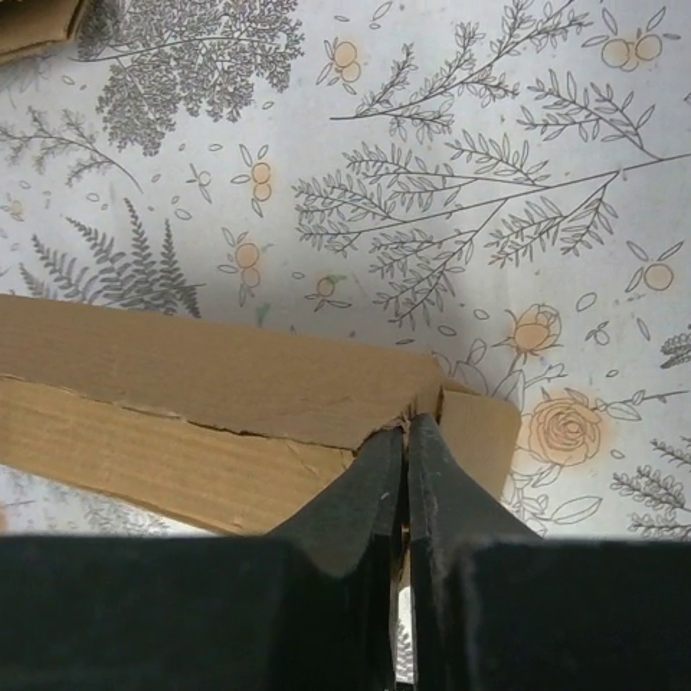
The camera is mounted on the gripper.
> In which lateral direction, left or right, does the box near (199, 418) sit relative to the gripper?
left
